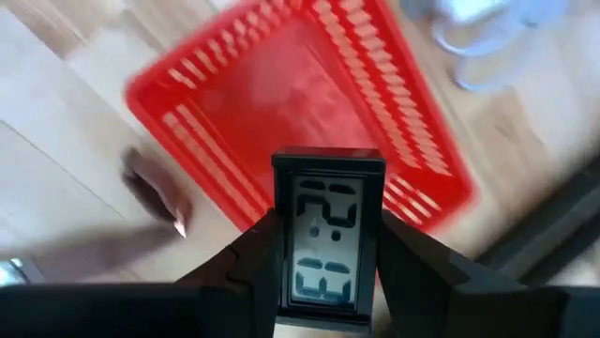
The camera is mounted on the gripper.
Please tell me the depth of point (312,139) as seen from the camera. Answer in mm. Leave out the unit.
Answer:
198
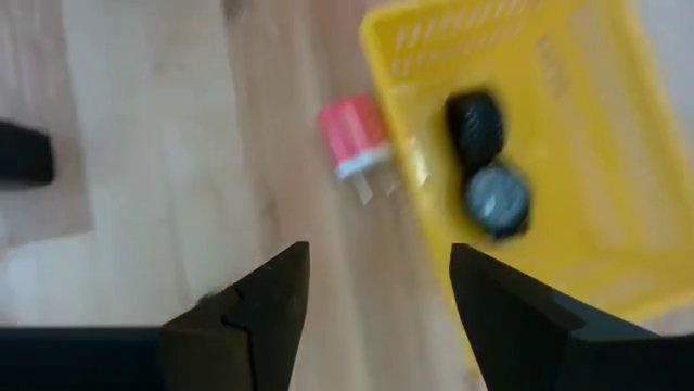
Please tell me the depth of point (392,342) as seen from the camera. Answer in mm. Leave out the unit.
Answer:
194
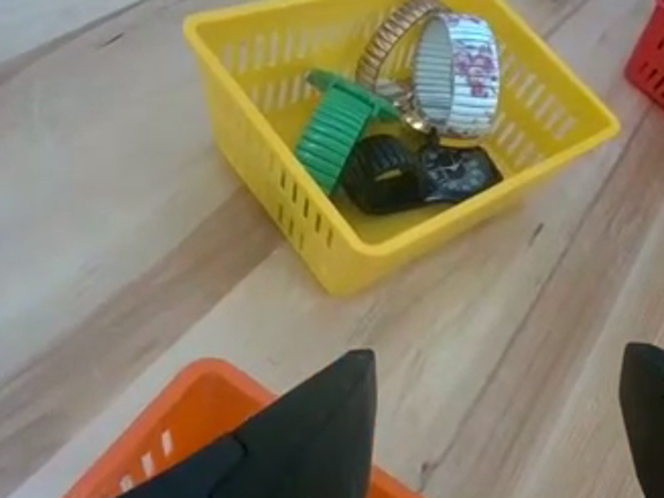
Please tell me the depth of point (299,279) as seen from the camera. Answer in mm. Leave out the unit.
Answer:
263
